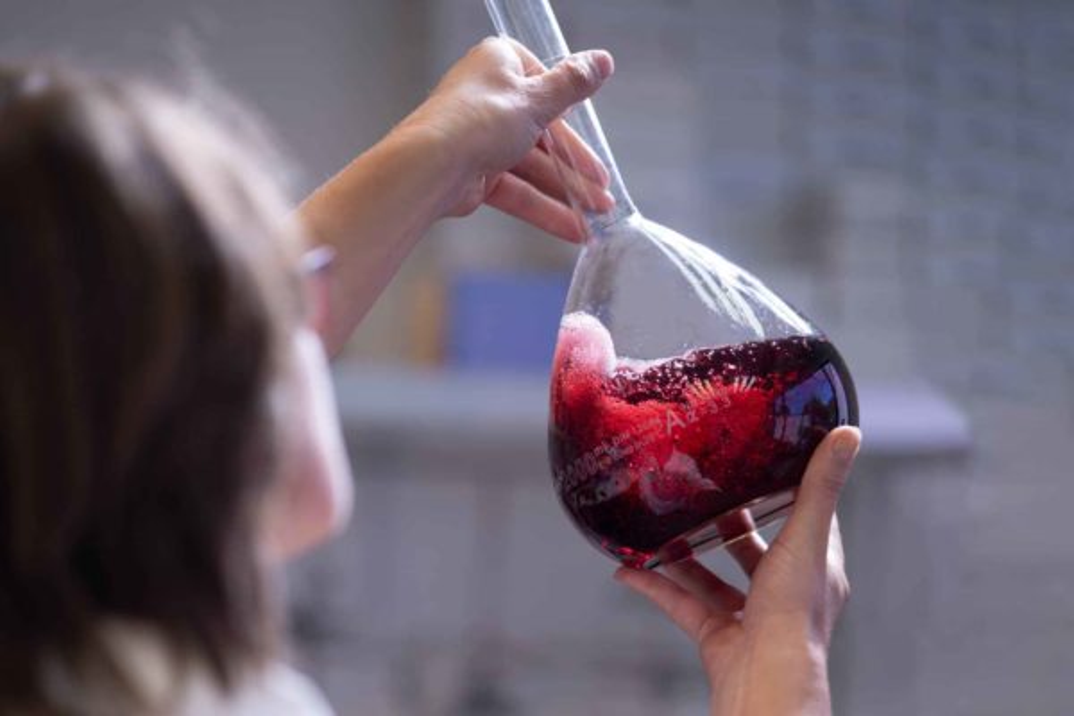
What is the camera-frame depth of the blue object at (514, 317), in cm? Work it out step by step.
Edge pixels: (448, 313), (562, 313)
Real size across the view: about 12.3 cm
Apparent size = 562 - 448 = 114 px
Focal length: about 2370 px
Depth = focal length * real size / apparent size = 2370 * 12.3 / 114 = 255.7 cm
